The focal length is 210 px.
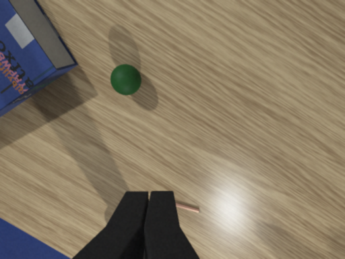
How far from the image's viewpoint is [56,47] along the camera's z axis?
0.182 meters

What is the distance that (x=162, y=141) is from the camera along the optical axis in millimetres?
213

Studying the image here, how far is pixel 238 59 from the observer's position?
16.1 centimetres

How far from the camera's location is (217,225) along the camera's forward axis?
248 mm

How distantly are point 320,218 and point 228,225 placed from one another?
0.092 m

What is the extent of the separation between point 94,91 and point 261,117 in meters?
0.156

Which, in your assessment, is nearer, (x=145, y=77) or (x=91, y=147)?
(x=145, y=77)

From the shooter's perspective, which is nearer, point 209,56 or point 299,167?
point 209,56

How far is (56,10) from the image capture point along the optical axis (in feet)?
0.584

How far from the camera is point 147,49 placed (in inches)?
6.87

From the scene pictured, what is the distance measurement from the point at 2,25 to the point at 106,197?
20.6 cm

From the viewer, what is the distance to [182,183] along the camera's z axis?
23.2cm

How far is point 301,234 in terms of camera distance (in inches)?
8.84

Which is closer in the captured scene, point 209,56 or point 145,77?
point 209,56

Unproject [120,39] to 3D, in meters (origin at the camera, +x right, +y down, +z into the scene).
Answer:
(-0.044, -0.075, 0.176)

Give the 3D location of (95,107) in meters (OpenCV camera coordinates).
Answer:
(-0.078, -0.022, 0.214)

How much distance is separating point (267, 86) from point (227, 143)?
0.060 meters
